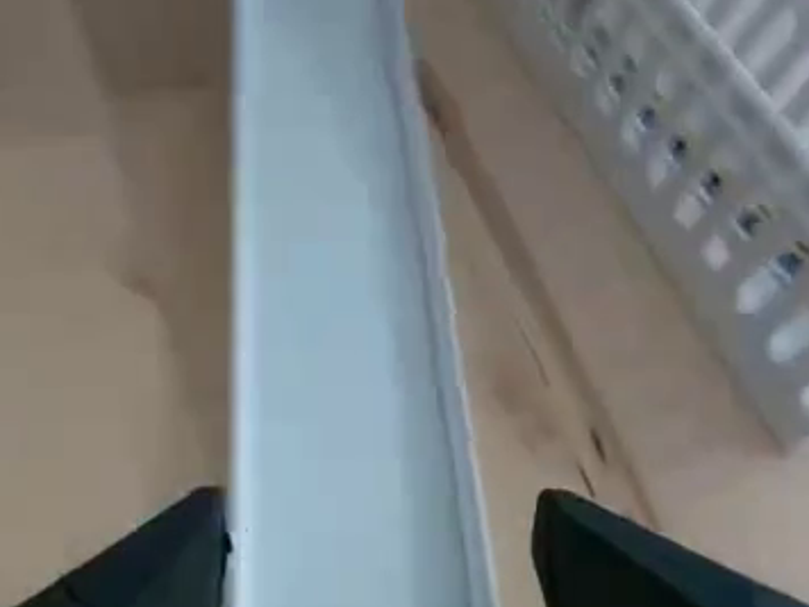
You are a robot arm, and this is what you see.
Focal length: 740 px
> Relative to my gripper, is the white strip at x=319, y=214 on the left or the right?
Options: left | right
left
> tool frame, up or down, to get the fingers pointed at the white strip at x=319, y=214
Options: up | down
up
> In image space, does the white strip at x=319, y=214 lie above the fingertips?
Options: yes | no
yes
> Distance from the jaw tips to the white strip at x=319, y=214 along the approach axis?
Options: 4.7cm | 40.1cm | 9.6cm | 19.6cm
9.6cm
